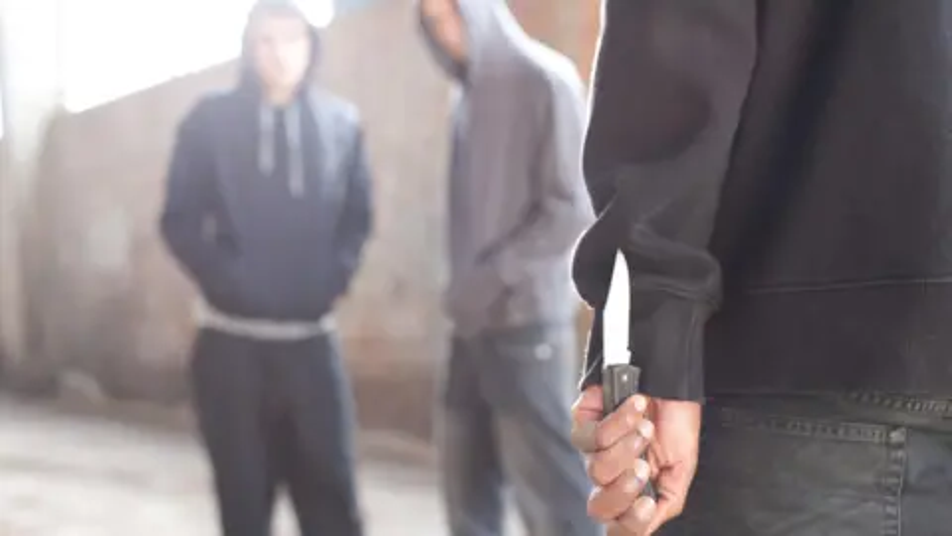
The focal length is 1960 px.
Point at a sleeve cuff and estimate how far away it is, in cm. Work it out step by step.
Location: (659, 350)
Edge pixels: (586, 354), (703, 346)
Size in pixels = sqrt((703 - 586)**2 + (354 - 346)**2) = 117 px
True size ~ 9.6 cm
Depth = focal length * true size / size in pixels = 1960 * 9.6 / 117 = 160.8 cm
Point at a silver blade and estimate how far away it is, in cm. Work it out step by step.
Location: (617, 314)
Edge pixels: (613, 364), (619, 253)
Size in pixels = sqrt((619 - 613)**2 + (364 - 253)**2) = 111 px
True size ~ 9.3 cm
Depth = focal length * true size / size in pixels = 1960 * 9.3 / 111 = 164.2 cm
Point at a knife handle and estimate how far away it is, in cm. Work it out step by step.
Location: (619, 394)
Edge pixels: (613, 366), (647, 495)
Size in pixels = sqrt((647 - 613)**2 + (495 - 366)**2) = 133 px
True size ~ 11.0 cm
Depth = focal length * true size / size in pixels = 1960 * 11.0 / 133 = 162.1 cm
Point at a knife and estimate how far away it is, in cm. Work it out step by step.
Location: (619, 346)
Edge pixels: (615, 255), (645, 493)
Size in pixels = sqrt((645 - 615)**2 + (493 - 255)**2) = 240 px
True size ~ 20.0 cm
Depth = focal length * true size / size in pixels = 1960 * 20.0 / 240 = 163.3 cm
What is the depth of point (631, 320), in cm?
162.9
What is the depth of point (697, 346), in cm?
161.8
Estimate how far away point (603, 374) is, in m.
1.632
